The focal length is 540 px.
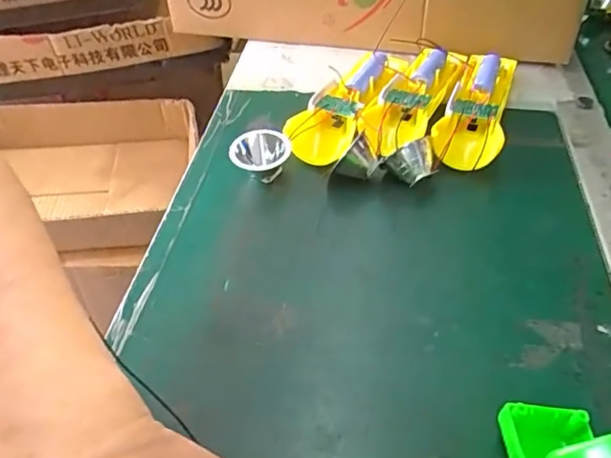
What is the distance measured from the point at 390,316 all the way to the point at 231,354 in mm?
95

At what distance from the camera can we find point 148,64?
2.355 ft

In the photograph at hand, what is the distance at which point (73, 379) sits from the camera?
0.171 m

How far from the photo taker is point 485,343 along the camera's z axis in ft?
1.003

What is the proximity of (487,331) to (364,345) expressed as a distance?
0.233ft

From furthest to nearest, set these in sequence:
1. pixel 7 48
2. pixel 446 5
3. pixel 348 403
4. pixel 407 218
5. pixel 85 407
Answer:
pixel 7 48 > pixel 446 5 > pixel 407 218 > pixel 348 403 > pixel 85 407

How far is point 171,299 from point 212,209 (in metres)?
0.080

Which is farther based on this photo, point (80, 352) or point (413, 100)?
point (413, 100)

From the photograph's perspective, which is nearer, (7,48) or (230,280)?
(230,280)

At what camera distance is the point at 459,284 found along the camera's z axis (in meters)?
0.331

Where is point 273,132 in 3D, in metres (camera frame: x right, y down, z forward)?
(-0.024, -0.072, 0.410)

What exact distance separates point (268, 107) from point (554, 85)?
266 mm

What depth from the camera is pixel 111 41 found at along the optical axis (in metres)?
0.693

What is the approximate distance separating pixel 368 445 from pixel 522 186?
9.13 inches

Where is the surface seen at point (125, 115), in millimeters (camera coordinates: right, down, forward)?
(-250, -157, 761)

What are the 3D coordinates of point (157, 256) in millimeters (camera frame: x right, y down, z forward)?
(-98, 18, 364)

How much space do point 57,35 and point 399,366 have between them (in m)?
0.616

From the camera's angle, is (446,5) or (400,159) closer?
(400,159)

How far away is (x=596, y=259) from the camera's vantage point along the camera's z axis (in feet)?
1.146

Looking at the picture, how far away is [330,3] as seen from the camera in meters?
0.538

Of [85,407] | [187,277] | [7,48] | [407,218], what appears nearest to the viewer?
[85,407]

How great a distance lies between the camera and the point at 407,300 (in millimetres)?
327

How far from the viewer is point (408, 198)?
15.69 inches
